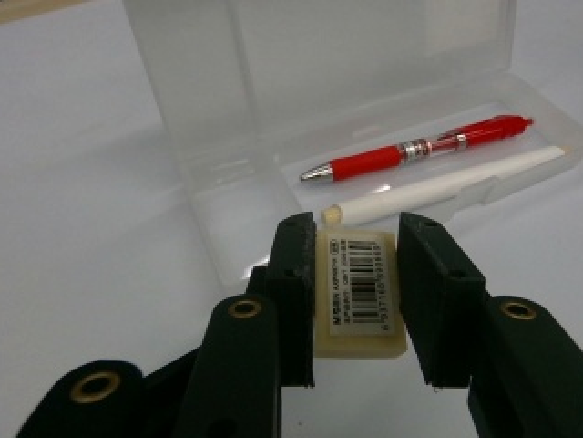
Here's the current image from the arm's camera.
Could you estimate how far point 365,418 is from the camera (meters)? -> It's about 0.141 meters away.
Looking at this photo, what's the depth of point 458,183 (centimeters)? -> Maybe 19.3 centimeters.
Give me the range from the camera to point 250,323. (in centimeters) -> Point 250,323 sits about 6.7 centimeters away.
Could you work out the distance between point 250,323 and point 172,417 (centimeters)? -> Roughly 1.9 centimeters in a straight line.
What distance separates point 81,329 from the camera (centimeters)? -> About 16.5 centimeters from the camera.
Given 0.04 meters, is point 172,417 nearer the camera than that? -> no
